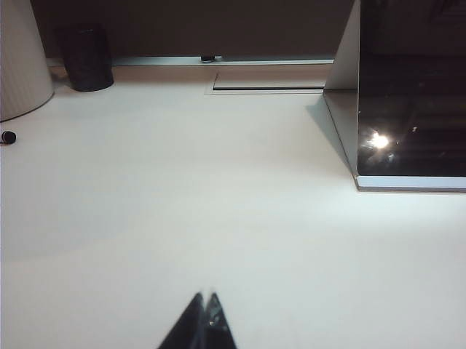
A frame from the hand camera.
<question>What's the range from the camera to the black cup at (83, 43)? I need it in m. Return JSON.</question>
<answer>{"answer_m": 0.526}</answer>
